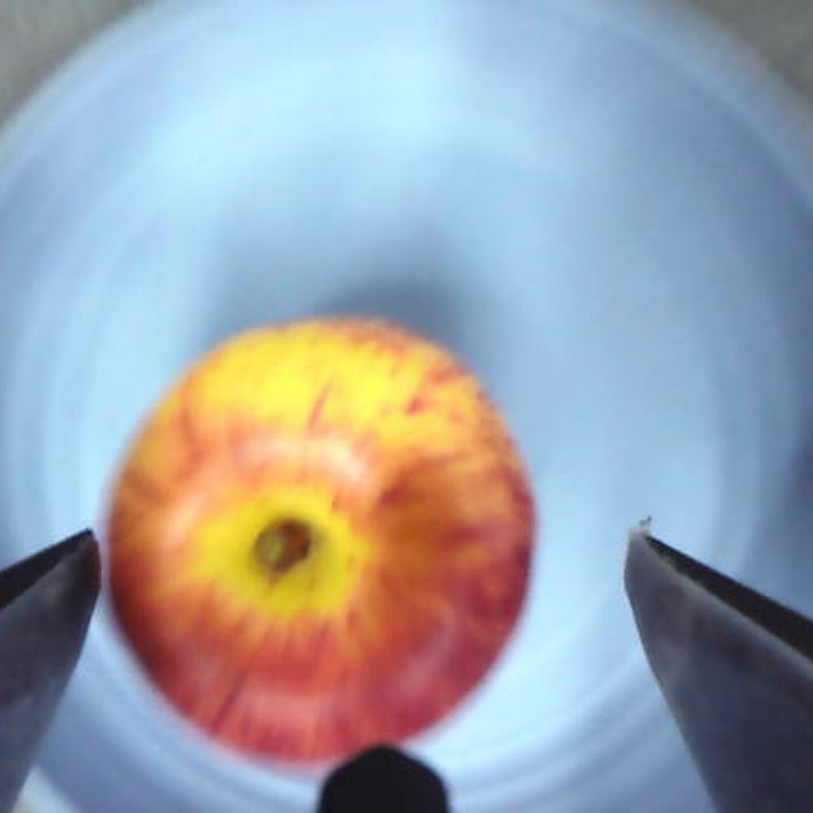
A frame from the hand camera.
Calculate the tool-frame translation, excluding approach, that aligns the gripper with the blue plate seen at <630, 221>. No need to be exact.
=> Right: 59 mm and up: 48 mm
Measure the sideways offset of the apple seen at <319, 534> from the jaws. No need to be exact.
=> Left: 8 mm
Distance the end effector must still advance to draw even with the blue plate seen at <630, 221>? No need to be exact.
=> Roughly 61 mm
